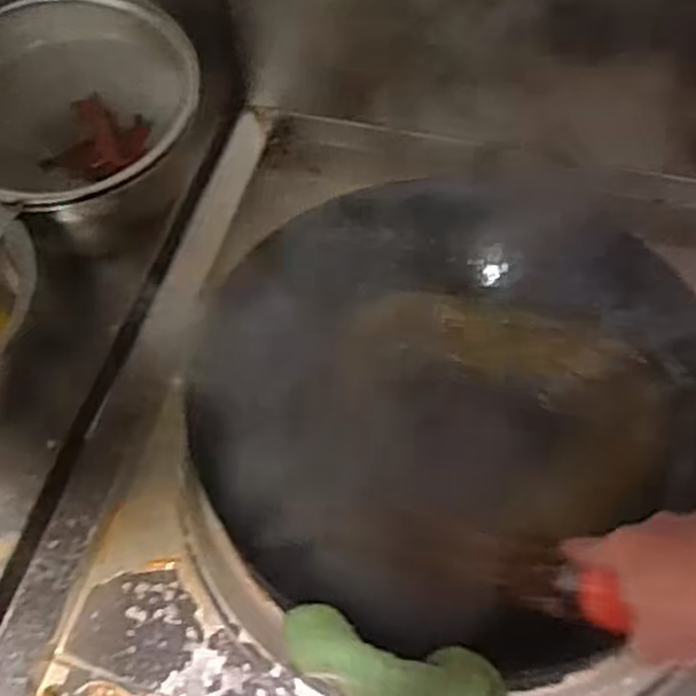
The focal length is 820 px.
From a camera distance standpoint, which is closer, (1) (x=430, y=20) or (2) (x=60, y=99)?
(1) (x=430, y=20)

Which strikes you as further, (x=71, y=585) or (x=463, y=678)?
(x=71, y=585)

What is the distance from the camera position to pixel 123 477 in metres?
0.810

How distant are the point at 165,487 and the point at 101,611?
5.38 inches

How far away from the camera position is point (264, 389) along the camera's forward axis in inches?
25.45

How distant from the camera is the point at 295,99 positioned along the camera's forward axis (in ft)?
3.317

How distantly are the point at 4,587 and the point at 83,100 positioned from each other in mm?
506

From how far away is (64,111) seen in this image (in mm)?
878

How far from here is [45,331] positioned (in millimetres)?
832

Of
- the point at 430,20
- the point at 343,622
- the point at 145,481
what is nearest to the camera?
the point at 343,622

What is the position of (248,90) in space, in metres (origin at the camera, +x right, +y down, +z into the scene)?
(-0.122, -0.311, 0.997)

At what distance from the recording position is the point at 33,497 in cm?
78.3

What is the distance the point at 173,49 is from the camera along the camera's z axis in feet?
2.740

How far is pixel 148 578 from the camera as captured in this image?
76.4 cm

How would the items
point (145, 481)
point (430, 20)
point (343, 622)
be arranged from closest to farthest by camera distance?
point (343, 622)
point (430, 20)
point (145, 481)

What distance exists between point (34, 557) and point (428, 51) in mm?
561

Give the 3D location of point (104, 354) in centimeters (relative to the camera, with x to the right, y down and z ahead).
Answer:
(-25.5, 0.8, 85.1)

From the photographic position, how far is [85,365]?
2.762 ft

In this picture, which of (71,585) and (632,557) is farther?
(71,585)

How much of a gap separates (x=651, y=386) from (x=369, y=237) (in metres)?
0.288

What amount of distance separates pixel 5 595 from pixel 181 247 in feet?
1.341

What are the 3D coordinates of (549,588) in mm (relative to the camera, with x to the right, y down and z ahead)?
(138, 165, 564)

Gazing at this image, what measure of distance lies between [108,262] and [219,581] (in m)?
0.348
